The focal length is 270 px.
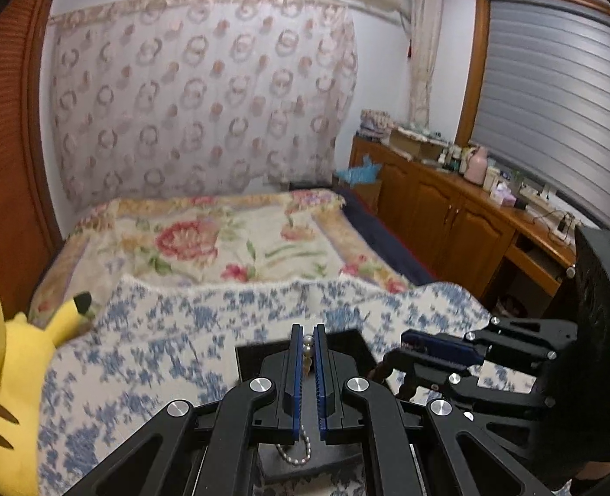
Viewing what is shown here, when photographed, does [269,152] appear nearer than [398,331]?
No

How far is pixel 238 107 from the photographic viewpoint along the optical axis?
1.654 metres

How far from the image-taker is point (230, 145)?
1782 mm

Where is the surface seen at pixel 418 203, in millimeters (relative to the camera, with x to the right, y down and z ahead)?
(719, -290, 1572)

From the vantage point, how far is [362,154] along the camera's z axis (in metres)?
2.040

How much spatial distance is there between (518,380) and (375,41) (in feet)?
7.796

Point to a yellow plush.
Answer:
(1, 400)

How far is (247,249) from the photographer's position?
952mm

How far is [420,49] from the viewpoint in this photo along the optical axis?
152.1cm

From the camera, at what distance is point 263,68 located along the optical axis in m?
1.554

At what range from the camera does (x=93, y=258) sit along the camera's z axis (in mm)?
730

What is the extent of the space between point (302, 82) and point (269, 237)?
1353mm

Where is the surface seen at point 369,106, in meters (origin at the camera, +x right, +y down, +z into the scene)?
(0.543, -1.211, 2.004)

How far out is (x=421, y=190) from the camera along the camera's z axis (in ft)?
5.043

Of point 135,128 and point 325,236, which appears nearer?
point 325,236

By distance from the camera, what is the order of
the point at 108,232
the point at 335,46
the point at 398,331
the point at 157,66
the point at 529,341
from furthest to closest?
1. the point at 335,46
2. the point at 157,66
3. the point at 108,232
4. the point at 398,331
5. the point at 529,341

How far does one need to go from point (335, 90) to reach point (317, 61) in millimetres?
278

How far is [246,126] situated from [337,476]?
1970mm
